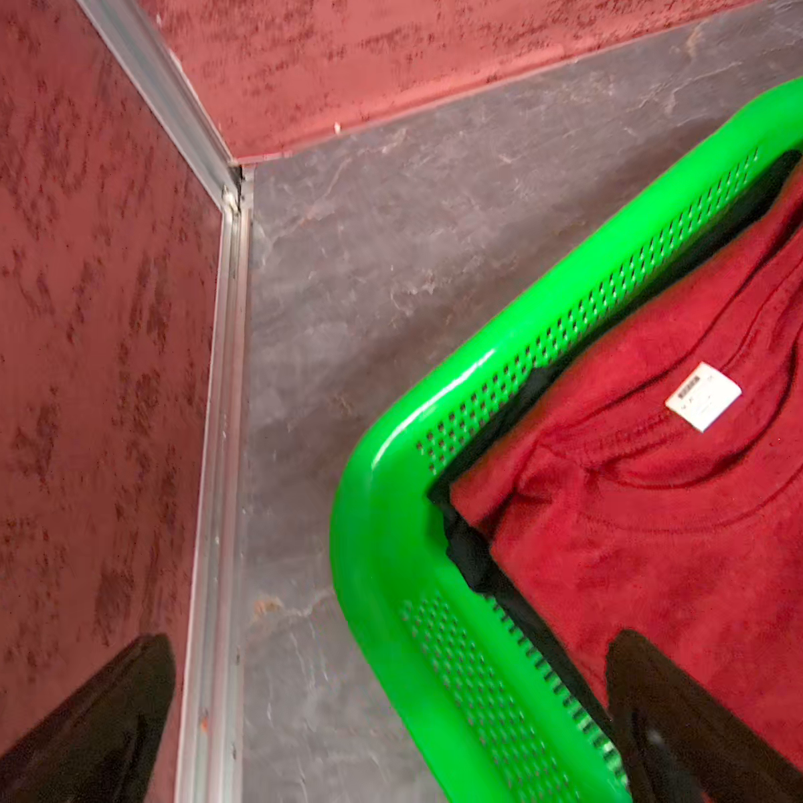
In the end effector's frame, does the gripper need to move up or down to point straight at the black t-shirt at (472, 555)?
In the gripper frame, the vertical direction toward the black t-shirt at (472, 555) is down.
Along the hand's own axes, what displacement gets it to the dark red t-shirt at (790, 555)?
Move 17.8 cm right, 5.9 cm down and 8.5 cm forward.
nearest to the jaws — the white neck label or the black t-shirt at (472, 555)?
The black t-shirt is the nearer one.
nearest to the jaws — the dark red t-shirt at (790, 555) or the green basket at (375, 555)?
The green basket is the nearer one.
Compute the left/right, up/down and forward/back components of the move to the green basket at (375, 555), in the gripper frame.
Measured from the fingertips in the gripper's frame, the green basket at (375, 555) lies 0.5 cm left, 6.2 cm down and 8.8 cm forward.
